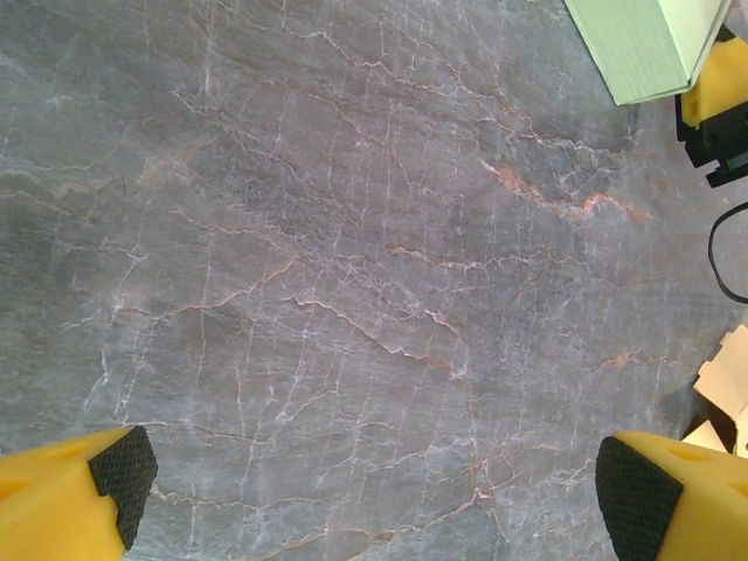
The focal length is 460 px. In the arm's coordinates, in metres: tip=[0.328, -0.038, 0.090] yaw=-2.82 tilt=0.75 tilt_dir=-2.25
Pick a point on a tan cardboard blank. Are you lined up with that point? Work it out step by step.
Tan cardboard blank: pixel (722, 376)
Going straight down, the gripper lands at: (231, 370)
Error right in the picture: about 0.416 m
Error up in the picture: about -0.076 m
Picture right, in the arm's axes = (cos(yaw), sin(yaw)) = (cos(-2.82), sin(-2.82)) = (-0.949, -0.316)
Picture up, in the arm's axes = (-sin(yaw), cos(yaw)) = (0.316, -0.949)
Move = error right * picture right + error up * picture up = 0.416 * (-0.949, -0.316) + (-0.076) * (0.316, -0.949) = (-0.419, -0.059) m
New position = tip + move = (0.328, -0.038) + (-0.419, -0.059) = (-0.091, -0.097) m
Length of the move = sqrt((-0.419)^2 + (-0.059)^2) = 0.423 m
Lined up (within 0.02 m)? 0.423 >= 0.02, so no
